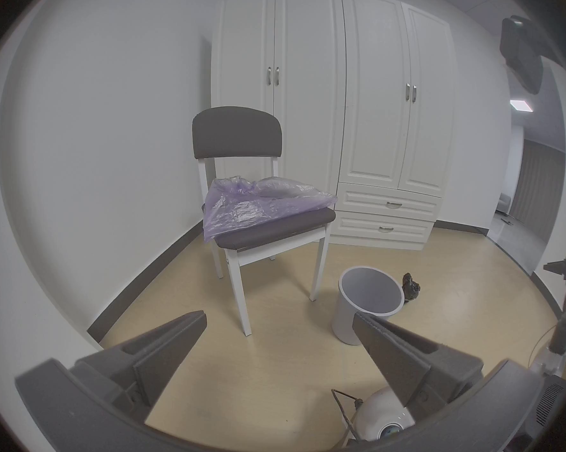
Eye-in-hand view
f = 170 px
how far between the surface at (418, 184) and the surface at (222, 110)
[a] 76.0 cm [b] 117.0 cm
[b] 117.0 cm
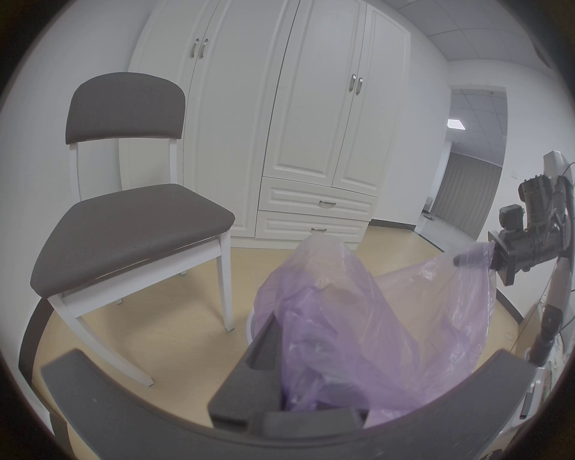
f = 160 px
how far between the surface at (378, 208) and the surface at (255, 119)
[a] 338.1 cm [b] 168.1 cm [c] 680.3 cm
[b] 168.1 cm
